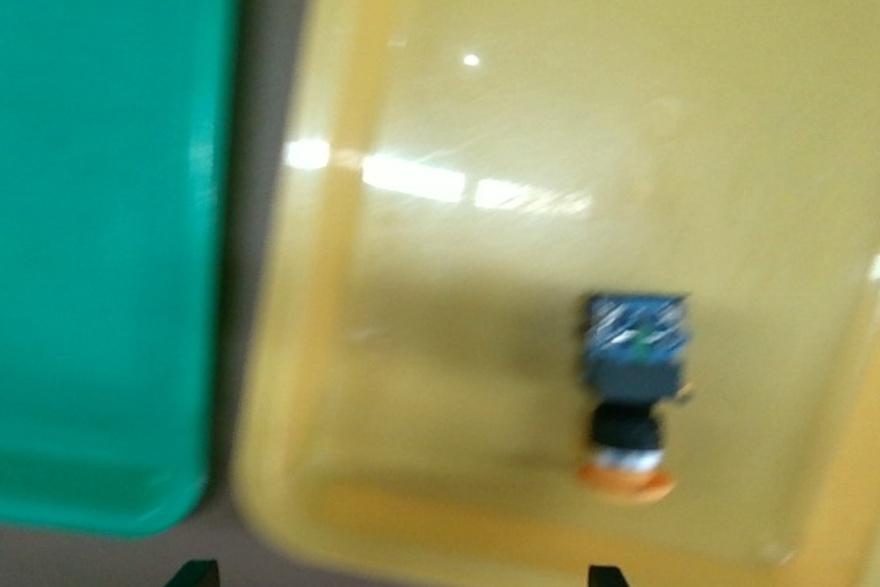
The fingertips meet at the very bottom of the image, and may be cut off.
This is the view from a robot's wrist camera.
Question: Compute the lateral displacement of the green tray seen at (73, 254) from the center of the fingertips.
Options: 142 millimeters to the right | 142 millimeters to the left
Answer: 142 millimeters to the left

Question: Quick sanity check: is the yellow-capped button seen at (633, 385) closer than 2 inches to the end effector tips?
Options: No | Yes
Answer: No

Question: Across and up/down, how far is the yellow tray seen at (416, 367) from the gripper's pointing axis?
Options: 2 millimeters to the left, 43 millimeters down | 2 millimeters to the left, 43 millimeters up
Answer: 2 millimeters to the left, 43 millimeters up

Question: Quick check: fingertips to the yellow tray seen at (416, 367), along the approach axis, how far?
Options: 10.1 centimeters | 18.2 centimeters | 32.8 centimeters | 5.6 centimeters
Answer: 10.1 centimeters

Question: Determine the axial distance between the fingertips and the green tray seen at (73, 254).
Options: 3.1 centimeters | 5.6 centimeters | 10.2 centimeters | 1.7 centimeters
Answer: 10.2 centimeters

